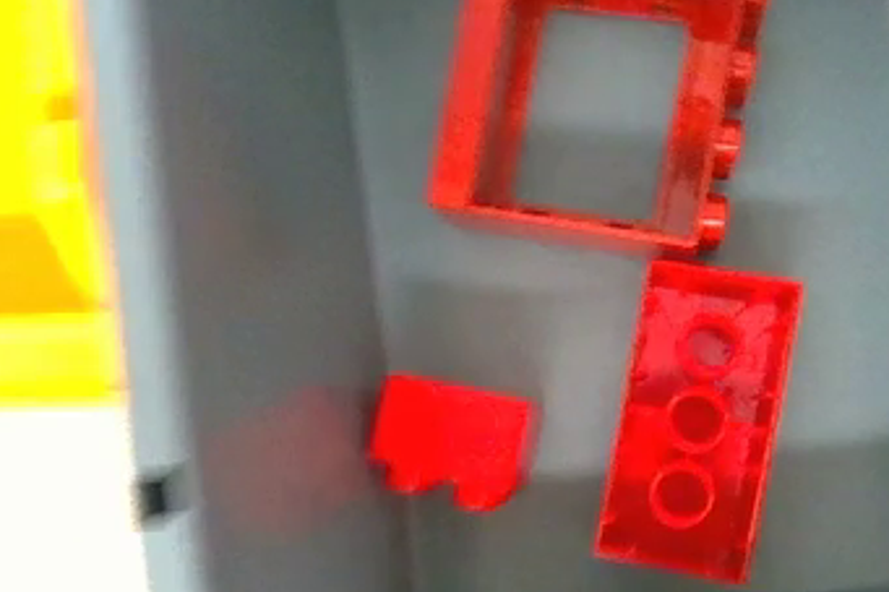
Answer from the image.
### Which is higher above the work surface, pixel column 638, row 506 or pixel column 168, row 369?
The one that's higher is pixel column 168, row 369.

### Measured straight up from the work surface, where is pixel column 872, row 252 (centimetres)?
Pixel column 872, row 252 is 0.0cm above the work surface.

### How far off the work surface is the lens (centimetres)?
The camera is 24.7cm above the work surface.

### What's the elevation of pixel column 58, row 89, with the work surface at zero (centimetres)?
Relative to the work surface, the height of pixel column 58, row 89 is 7.6cm.

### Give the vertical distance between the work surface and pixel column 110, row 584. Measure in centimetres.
Relative to the work surface, the height of pixel column 110, row 584 is 0.0cm.

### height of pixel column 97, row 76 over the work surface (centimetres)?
Pixel column 97, row 76 is 11.4cm above the work surface.

